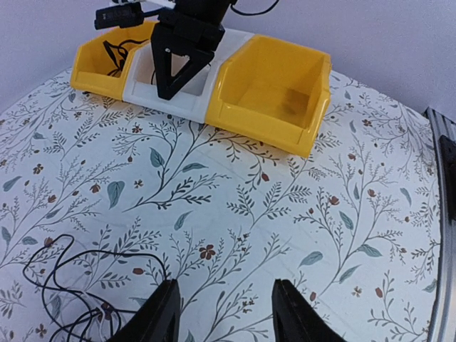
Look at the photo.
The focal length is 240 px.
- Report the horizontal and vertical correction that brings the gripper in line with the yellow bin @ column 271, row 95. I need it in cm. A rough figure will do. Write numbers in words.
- Right: seven centimetres, then up: three centimetres.
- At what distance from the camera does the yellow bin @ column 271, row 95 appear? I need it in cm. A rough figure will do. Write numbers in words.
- Thirty-six centimetres.
